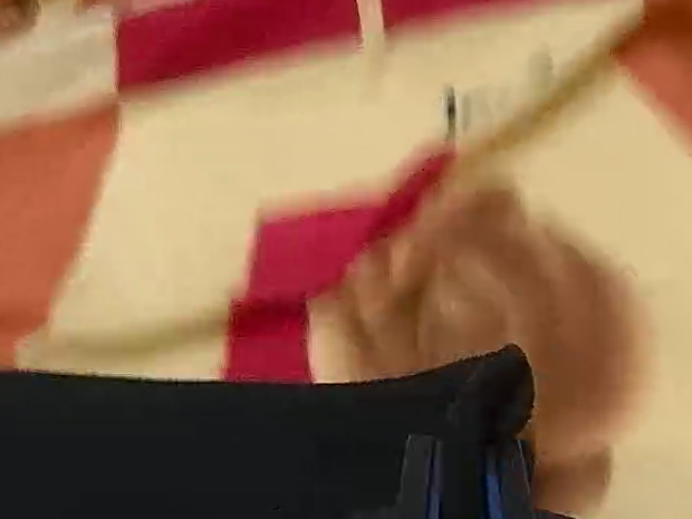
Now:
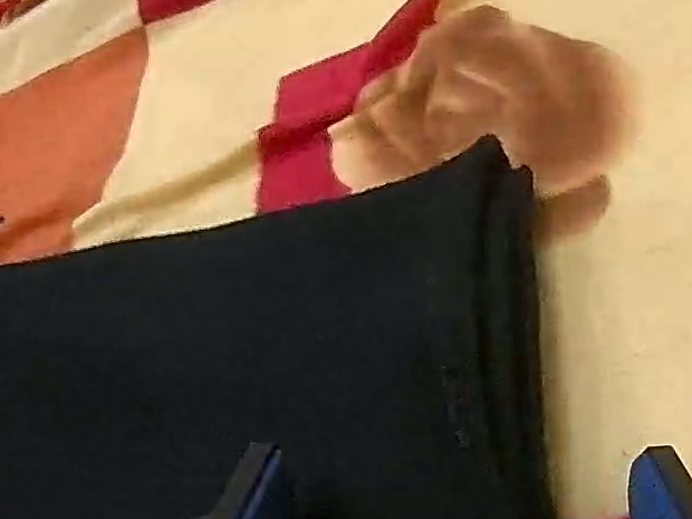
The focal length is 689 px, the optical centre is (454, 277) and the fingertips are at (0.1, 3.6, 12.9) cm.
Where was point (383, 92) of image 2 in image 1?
[374, 273]
